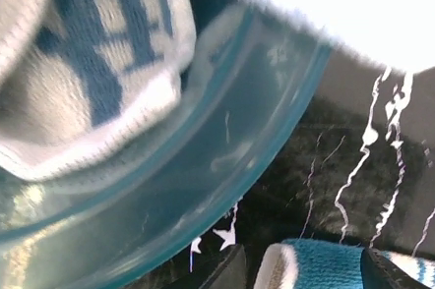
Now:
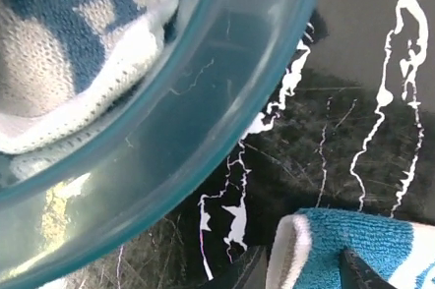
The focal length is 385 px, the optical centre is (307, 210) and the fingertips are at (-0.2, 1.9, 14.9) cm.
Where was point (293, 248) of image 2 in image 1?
[280, 276]
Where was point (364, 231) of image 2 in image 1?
[347, 263]
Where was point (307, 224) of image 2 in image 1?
[294, 255]
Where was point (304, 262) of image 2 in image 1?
out of view
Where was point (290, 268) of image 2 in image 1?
out of view
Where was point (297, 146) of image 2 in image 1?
[287, 178]
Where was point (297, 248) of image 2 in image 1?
[284, 277]
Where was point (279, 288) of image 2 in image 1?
out of view
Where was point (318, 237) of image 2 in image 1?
[304, 268]
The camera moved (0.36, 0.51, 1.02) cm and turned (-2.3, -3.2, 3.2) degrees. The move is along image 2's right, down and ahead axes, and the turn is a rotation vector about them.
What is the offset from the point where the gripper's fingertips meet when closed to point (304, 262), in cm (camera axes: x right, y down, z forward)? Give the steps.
Match in image 1: out of view, so can't triangulate
Depth by eye ≈ 14.9 cm
Right of the camera = (x - centre x) · depth / focal length = (304 - 307) · 14.9 / 385 = -0.1 cm
Down from the camera = (y - centre y) · depth / focal length = (262 - 210) · 14.9 / 385 = 2.0 cm
Offset = (right, down, depth) - fingertips = (-0.1, 2.0, 14.9) - (-0.2, 1.9, 14.9) = (0.1, 0.1, 0.0) cm
Between the fingers? yes
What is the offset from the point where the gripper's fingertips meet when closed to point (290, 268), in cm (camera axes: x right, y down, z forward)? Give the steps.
Match in image 1: out of view, so can't triangulate
Depth by eye ≈ 14.7 cm
Right of the camera = (x - centre x) · depth / focal length = (290 - 307) · 14.7 / 385 = -0.6 cm
Down from the camera = (y - centre y) · depth / focal length = (268 - 210) · 14.7 / 385 = 2.2 cm
Offset = (right, down, depth) - fingertips = (-0.6, 2.2, 14.7) - (-0.2, 1.9, 14.9) = (-0.4, 0.3, -0.2) cm
Between the fingers? yes
